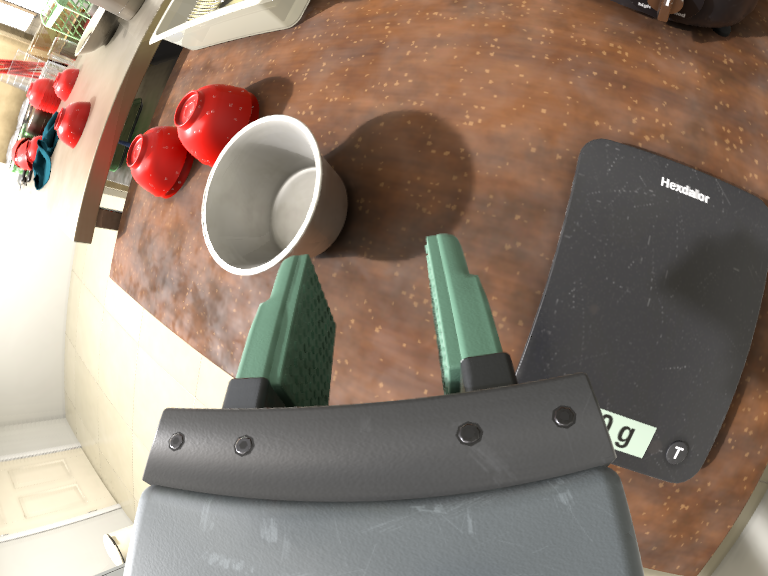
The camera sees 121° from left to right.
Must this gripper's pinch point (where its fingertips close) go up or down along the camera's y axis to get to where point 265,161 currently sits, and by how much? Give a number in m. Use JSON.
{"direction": "up", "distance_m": 0.118}

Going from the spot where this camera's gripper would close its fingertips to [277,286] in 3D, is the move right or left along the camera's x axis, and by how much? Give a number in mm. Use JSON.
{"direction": "left", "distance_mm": 30}

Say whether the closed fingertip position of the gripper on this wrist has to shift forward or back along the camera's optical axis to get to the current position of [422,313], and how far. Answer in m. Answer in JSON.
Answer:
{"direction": "forward", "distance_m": 0.152}

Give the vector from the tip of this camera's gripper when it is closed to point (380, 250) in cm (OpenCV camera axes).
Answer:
(0.0, -3.0, 17.0)

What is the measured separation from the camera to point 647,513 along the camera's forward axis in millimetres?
194

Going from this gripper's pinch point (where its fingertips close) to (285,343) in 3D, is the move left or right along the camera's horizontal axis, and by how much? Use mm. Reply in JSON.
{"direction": "left", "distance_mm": 23}

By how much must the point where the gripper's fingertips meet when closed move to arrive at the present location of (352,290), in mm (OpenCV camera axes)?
(-24, 3, 179)

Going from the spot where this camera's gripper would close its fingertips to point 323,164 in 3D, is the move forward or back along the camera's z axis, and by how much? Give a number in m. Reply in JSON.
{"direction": "forward", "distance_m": 0.133}

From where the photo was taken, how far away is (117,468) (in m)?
1.902

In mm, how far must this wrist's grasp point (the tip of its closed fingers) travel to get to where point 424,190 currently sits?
178

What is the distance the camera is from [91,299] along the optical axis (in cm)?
207.1

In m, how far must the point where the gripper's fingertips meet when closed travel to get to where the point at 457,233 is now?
0.161

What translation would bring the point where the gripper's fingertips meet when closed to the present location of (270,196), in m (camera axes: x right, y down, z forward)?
(-0.111, -0.091, 0.213)

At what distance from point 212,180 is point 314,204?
12.7cm

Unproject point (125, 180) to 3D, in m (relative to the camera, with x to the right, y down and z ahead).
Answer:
(-0.982, -0.408, 1.091)

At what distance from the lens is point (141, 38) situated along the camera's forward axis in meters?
0.427

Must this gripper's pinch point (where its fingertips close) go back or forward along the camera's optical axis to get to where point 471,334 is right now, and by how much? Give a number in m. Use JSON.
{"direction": "back", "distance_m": 0.049}

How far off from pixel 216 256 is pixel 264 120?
0.121m

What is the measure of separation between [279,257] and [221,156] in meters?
0.125

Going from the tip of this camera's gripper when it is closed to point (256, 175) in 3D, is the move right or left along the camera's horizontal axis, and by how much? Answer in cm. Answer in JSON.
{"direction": "left", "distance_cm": 11.9}
